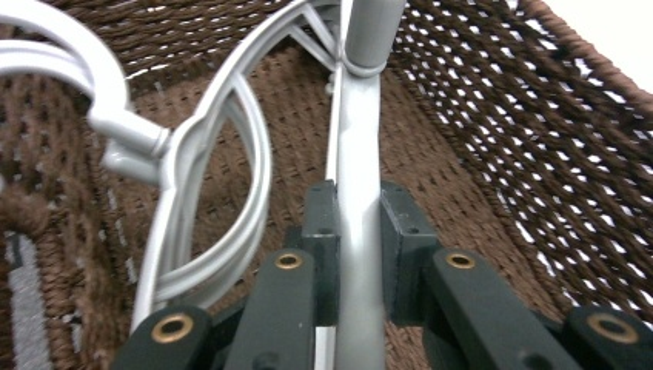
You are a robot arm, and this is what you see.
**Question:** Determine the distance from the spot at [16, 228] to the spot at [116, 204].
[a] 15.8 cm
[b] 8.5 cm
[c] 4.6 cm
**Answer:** [b] 8.5 cm

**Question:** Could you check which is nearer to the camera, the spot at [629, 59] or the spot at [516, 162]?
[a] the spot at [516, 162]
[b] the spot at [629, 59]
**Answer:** [a] the spot at [516, 162]

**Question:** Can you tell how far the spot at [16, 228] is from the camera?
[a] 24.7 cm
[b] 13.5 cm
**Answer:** [b] 13.5 cm

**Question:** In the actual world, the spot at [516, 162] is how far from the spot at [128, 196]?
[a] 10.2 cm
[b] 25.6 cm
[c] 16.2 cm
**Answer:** [b] 25.6 cm

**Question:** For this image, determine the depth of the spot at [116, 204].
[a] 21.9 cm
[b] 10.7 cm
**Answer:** [a] 21.9 cm

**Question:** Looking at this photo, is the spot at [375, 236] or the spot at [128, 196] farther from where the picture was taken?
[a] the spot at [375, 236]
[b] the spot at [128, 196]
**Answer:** [b] the spot at [128, 196]

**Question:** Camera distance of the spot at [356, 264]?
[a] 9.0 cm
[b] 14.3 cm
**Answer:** [a] 9.0 cm

